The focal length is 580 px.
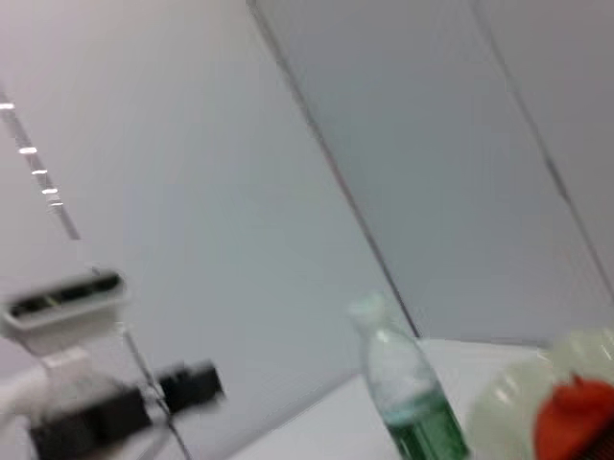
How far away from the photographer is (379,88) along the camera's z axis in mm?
766

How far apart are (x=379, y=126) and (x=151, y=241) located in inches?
14.46

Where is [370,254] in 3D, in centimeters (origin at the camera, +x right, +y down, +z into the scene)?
(9.5, 3.8, 96.4)

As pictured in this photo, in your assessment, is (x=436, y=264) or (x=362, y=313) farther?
(x=436, y=264)

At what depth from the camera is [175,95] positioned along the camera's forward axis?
34.41 inches

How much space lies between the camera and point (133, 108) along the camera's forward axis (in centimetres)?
85.2

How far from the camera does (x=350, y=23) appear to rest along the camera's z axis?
0.756m

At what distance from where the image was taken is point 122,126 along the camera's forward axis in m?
0.844

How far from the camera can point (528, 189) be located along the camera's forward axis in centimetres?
63.1

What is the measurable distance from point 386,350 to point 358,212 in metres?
0.481

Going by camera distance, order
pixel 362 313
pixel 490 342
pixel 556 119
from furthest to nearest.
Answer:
1. pixel 490 342
2. pixel 556 119
3. pixel 362 313

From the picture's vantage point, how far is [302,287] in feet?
3.022

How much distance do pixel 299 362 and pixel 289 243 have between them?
18.7 cm

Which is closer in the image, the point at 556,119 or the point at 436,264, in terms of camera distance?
the point at 556,119

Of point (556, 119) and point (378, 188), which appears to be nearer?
point (556, 119)

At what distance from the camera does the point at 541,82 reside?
558 millimetres

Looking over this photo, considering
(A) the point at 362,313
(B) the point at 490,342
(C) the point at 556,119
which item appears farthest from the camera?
(B) the point at 490,342

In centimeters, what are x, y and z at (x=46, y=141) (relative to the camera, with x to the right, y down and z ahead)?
(-36.8, -12.5, 80.9)

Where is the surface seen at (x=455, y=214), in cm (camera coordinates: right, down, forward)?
(18.3, -2.3, 75.3)

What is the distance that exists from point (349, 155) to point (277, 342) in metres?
0.312

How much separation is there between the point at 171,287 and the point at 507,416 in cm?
51.1

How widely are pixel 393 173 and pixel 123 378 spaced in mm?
480

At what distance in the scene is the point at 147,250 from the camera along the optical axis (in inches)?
33.29
